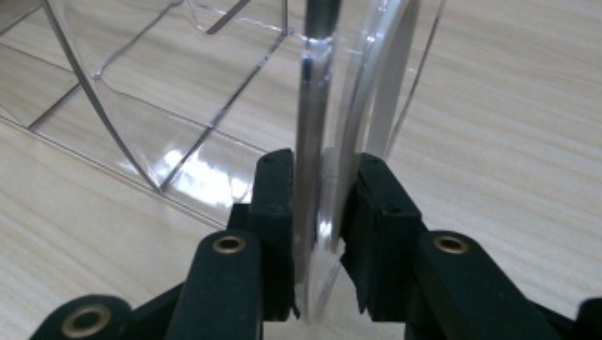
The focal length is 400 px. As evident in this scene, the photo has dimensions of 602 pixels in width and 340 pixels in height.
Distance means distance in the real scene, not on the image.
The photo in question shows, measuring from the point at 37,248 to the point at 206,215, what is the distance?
6.9 cm

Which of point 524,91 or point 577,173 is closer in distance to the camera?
point 577,173

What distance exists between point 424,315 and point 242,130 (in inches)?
5.33

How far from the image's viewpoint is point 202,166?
17.8 cm

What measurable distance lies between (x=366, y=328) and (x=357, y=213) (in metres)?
0.073

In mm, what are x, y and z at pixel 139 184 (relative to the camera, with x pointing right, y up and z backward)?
(-72, -6, -173)

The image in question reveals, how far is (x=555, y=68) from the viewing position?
8.35 inches

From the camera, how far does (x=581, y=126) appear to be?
0.627 feet

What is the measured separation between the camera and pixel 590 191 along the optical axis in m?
0.172

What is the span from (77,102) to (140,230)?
0.087m

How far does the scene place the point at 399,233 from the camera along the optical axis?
75mm

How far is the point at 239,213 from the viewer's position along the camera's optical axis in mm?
86

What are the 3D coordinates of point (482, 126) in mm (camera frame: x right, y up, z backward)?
(86, 21, -191)

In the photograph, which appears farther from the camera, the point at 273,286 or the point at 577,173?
the point at 577,173

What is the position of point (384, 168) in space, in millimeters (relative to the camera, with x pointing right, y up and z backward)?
(20, 1, -94)

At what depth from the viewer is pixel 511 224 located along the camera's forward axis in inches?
6.44

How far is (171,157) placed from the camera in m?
0.181

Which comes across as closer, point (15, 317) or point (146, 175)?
point (15, 317)

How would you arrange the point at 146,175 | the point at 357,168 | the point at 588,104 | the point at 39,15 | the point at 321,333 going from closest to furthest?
the point at 357,168 → the point at 321,333 → the point at 146,175 → the point at 588,104 → the point at 39,15

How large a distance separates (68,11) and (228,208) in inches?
7.07

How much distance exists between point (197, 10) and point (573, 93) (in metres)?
0.214

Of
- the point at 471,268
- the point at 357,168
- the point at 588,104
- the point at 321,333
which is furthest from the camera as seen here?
the point at 588,104

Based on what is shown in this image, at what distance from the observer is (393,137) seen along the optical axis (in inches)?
7.29
